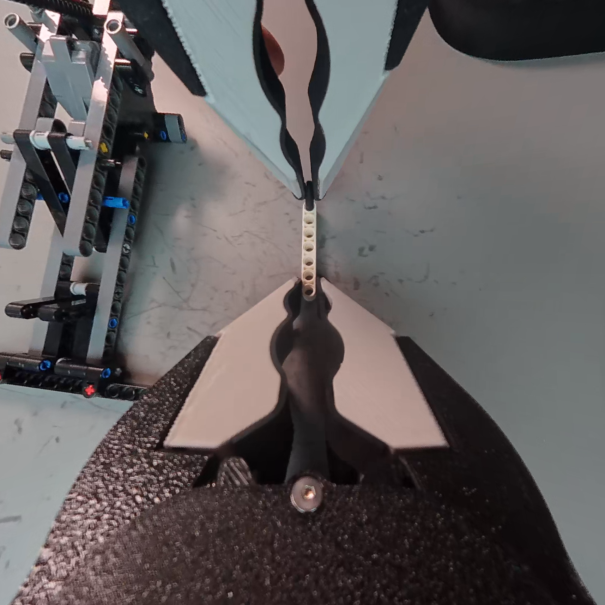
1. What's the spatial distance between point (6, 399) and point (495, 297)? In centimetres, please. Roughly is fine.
Approx. 26 centimetres.
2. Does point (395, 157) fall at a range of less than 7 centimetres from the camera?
No.
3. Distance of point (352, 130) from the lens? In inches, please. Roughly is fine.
Approx. 4 inches.
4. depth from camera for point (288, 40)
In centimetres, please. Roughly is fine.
Approx. 20 centimetres.
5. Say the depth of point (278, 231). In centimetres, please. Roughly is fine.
Approx. 17 centimetres.
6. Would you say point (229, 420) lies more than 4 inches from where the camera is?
No.
